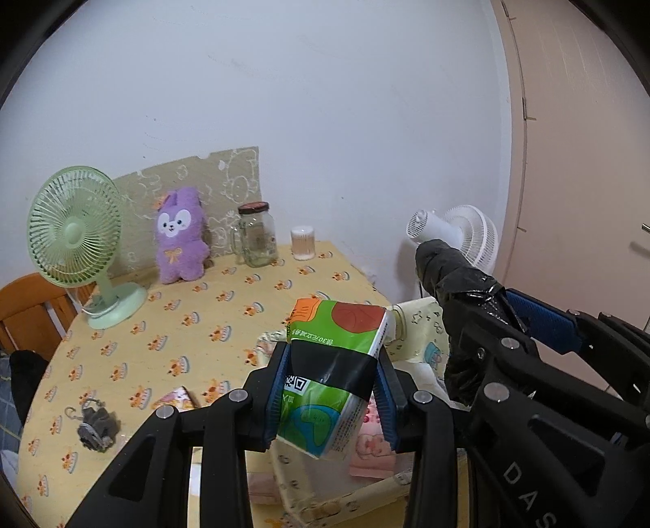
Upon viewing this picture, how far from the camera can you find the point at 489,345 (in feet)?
0.249

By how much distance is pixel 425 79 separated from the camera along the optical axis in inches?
22.34

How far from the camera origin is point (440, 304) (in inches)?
4.52

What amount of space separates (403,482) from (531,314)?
111 mm

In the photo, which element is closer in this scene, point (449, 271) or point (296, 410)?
point (296, 410)

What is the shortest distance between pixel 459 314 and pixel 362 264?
2.370ft

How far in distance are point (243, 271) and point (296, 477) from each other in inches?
19.74

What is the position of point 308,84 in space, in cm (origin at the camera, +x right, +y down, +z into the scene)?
(-5.0, -52.5, 49.9)

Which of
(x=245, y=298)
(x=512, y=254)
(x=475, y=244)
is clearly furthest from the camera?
(x=512, y=254)

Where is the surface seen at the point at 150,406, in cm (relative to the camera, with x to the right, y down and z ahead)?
(-22.6, 15.6, 23.0)

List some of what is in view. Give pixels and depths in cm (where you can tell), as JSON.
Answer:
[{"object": "green tissue pack", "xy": [337, 366], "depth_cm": 9.5}, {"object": "green desk fan", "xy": [81, 244]}, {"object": "round table", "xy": [163, 325], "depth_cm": 37.5}, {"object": "grey keyring pompom", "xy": [96, 425]}, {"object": "purple plush bunny", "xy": [181, 236], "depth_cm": 48.3}, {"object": "cotton-swab tub", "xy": [304, 242], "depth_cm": 57.5}]

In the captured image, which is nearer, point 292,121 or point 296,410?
point 296,410

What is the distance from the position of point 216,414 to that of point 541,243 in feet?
3.901

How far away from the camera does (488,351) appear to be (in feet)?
0.237

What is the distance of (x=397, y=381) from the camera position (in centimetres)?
8.7

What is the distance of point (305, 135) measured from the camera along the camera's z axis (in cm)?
56.9

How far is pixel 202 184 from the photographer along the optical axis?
539mm

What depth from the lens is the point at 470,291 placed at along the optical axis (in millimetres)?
102
